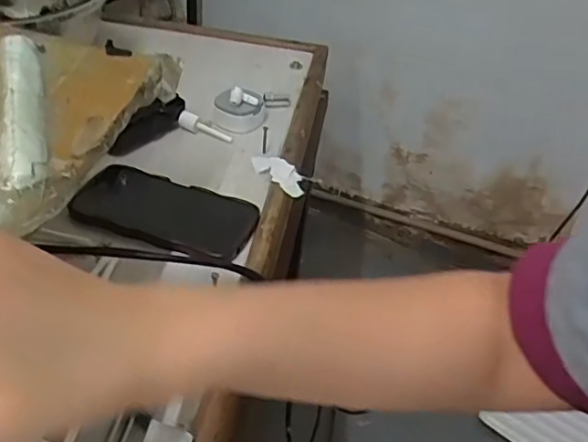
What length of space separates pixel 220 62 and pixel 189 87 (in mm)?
56

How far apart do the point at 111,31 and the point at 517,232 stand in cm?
110.0

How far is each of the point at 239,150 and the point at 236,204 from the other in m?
0.111

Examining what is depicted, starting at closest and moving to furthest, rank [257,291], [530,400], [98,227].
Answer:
[257,291]
[530,400]
[98,227]

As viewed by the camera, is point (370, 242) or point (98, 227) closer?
point (98, 227)

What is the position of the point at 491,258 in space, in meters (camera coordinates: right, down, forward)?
(0.537, 0.103, 1.583)

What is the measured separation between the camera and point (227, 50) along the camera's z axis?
2.772ft

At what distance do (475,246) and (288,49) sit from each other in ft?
3.042

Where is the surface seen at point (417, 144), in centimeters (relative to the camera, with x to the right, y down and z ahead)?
(32.2, -19.8, 151.5)

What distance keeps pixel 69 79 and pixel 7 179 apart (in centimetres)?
12.8

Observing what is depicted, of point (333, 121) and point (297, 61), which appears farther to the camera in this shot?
point (333, 121)

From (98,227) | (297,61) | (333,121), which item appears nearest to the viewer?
(98,227)

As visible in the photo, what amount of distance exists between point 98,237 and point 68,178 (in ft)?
0.602

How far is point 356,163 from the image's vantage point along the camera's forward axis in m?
1.636

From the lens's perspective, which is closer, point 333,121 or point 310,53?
point 310,53

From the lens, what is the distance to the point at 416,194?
1587 millimetres

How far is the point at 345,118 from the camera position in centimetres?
151.3

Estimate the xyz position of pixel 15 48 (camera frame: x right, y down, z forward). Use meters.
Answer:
(-0.202, -0.125, 0.423)

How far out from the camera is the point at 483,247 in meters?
1.572

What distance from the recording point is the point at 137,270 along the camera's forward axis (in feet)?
1.625

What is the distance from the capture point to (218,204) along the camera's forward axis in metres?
0.568

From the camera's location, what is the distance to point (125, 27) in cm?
89.2

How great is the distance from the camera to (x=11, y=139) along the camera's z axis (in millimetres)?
350
